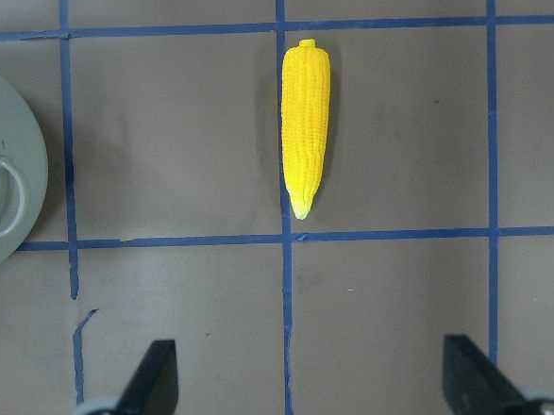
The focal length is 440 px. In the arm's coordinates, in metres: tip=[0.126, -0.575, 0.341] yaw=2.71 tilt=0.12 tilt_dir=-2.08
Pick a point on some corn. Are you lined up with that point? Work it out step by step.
Corn: pixel (307, 73)
Where the gripper would land: (286, 245)
Error right in the image ≈ 0.025 m
Error up in the image ≈ 0.180 m
Image right, in the arm's axes = (cos(yaw), sin(yaw)) = (cos(2.71), sin(2.71)) = (-0.908, 0.418)
Image up, in the arm's axes = (-sin(yaw), cos(yaw)) = (-0.418, -0.908)
Move = error right × image right + error up × image up = 0.025 × (-0.908, 0.418) + 0.180 × (-0.418, -0.908) = (-0.098, -0.153) m
New position = tip + move = (0.126, -0.575) + (-0.098, -0.153) = (0.028, -0.728) m
Length of the move = √((-0.098)² + (-0.153)²) = 0.182 m
Lined up (within 0.02 m)? 0.182 ≥ 0.02, so no
